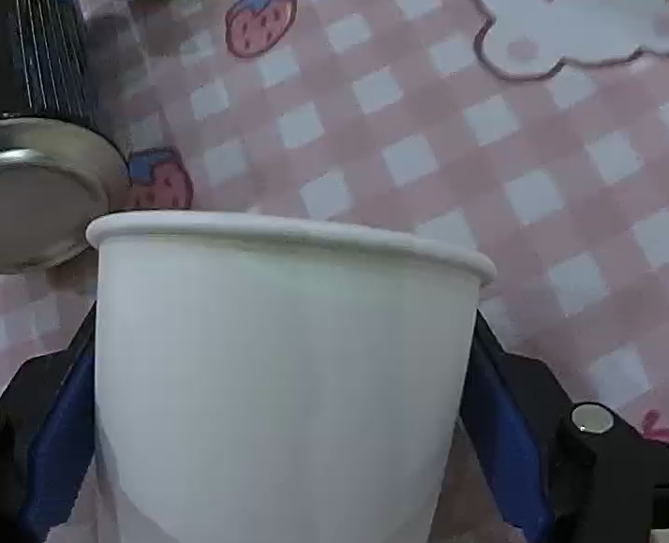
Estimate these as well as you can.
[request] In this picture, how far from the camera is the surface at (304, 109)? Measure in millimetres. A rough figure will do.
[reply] Approximately 161 millimetres.
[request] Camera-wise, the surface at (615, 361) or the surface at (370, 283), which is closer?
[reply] Pretty sure it's the surface at (370, 283).
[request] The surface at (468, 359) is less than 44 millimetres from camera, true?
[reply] no
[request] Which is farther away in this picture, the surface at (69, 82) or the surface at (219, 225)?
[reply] The surface at (69, 82) is the farther one.
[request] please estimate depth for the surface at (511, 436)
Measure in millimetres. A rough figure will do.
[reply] Approximately 86 millimetres.
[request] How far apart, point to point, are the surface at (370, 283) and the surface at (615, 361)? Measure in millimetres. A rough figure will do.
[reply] Estimated: 73 millimetres.
